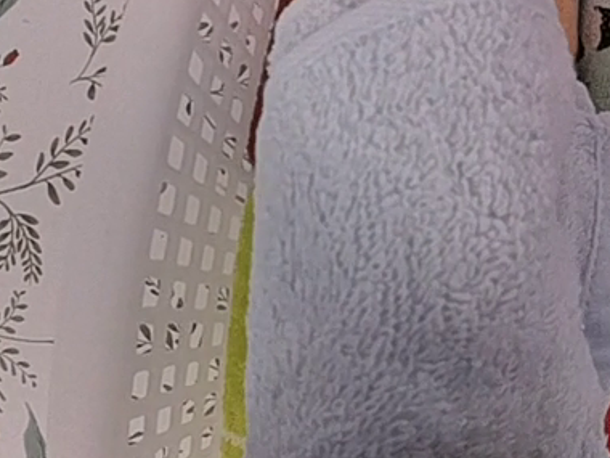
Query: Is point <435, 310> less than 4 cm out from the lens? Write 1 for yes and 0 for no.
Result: 0
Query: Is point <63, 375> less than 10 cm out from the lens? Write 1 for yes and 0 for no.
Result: 0
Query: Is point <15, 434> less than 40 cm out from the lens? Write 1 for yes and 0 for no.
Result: 1
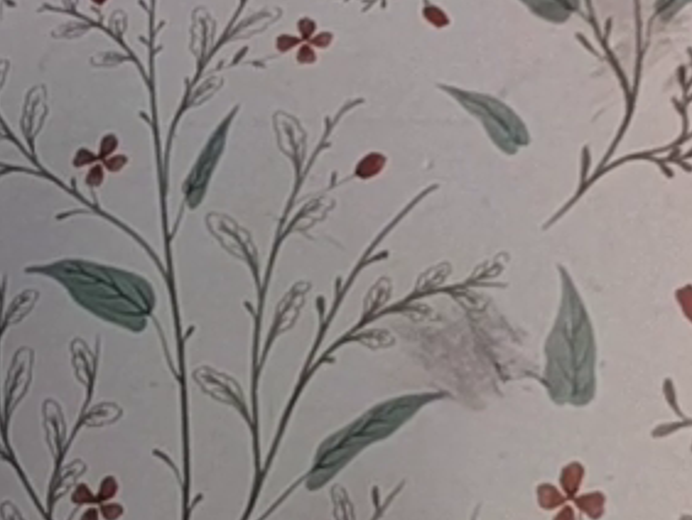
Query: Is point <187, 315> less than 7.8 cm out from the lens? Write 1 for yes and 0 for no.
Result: 0
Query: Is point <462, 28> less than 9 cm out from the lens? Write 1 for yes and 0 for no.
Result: 0
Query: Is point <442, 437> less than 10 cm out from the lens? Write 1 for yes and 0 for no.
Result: 0
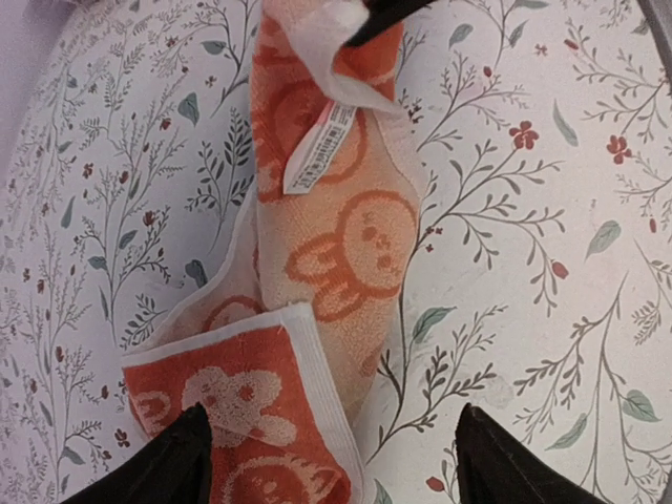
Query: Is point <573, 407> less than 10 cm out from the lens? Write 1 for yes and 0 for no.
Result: 0
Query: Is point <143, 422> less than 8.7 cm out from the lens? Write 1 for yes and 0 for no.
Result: 0
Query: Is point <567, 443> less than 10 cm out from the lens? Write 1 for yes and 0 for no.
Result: 0
